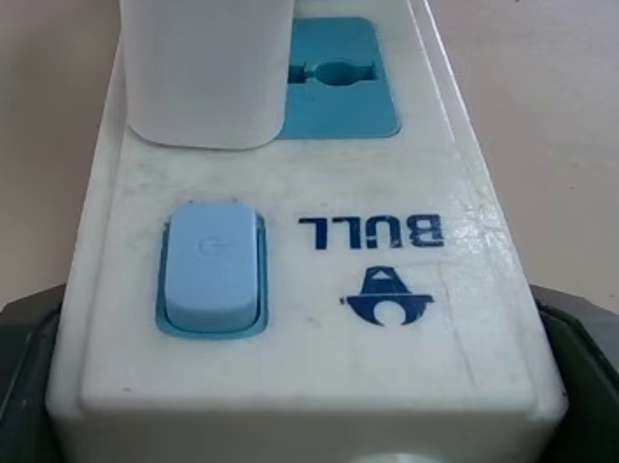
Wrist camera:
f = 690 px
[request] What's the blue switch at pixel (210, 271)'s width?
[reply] 0.011 metres.
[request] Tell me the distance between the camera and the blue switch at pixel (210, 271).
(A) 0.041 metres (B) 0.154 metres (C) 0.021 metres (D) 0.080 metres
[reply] (D)
